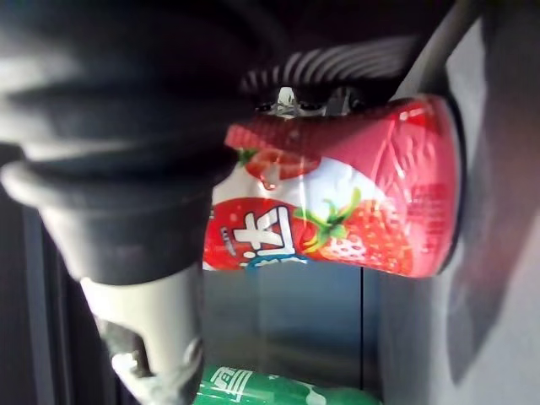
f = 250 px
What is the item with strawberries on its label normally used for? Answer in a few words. Holding a drink or food
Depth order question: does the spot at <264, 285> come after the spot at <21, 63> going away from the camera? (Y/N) Y
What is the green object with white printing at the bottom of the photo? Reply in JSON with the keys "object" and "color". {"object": "drink container", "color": "green"}
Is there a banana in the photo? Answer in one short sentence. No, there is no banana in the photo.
